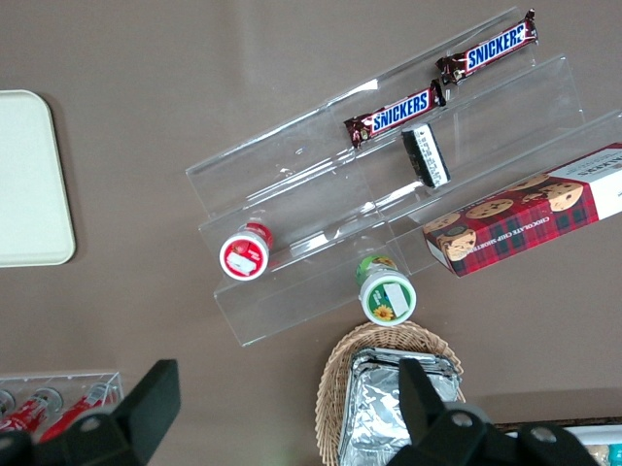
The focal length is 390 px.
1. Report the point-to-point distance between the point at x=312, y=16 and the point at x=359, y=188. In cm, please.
Best guess: 24.3 cm.
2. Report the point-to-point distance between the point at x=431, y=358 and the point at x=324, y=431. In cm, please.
Best guess: 21.3 cm.
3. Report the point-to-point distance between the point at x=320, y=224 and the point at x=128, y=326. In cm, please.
Best guess: 35.6 cm.
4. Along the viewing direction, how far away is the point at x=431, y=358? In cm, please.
Close to 56.4 cm.
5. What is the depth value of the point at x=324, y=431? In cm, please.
62.1 cm from the camera.
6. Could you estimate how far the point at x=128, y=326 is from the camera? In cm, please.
Maybe 63.1 cm.
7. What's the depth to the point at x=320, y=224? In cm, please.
The camera is 58.1 cm from the point at x=320, y=224.
